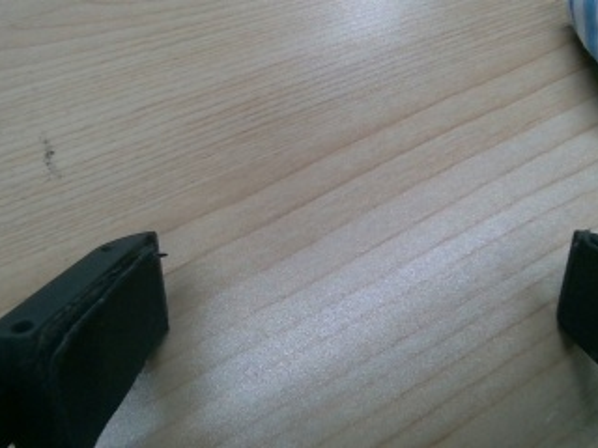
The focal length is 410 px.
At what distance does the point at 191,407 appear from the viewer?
3.52 inches

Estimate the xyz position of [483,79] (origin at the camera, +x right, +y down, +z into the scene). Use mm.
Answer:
(59, -46, 127)

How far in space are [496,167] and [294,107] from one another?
0.204 feet

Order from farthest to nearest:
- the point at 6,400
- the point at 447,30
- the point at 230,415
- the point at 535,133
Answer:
the point at 447,30 > the point at 535,133 > the point at 230,415 > the point at 6,400

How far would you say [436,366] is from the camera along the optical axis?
0.294 ft

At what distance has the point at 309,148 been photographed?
11.9cm

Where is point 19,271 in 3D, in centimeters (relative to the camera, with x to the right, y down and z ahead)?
(-7.2, 1.2, 10.7)

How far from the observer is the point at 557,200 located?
0.348 feet

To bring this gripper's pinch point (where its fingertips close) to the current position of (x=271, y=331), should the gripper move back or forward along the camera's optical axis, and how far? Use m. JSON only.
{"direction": "back", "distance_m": 0.017}

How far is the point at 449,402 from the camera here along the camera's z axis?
86 mm

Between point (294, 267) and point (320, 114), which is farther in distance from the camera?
point (320, 114)

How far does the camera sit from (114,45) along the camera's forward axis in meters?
0.143

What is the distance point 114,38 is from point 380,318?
131 millimetres

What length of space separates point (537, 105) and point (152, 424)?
13.6 cm

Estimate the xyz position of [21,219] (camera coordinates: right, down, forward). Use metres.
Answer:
(-0.076, -0.001, 0.114)

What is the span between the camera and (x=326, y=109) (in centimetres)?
12.5

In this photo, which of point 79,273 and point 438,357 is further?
point 438,357

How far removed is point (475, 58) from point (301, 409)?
119 mm

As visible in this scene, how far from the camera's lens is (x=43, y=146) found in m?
0.125

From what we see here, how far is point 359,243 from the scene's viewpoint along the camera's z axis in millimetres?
104

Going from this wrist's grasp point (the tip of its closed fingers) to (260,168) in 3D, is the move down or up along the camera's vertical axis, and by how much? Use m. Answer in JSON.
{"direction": "up", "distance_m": 0.023}

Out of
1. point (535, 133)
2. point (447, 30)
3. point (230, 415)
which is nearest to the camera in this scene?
point (230, 415)

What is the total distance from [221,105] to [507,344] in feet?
0.341

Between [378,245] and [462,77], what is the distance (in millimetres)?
66

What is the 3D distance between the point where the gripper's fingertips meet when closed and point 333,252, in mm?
11

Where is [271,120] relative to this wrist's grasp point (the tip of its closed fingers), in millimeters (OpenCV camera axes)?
(-23, -39, 11)

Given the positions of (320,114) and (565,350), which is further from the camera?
(320,114)
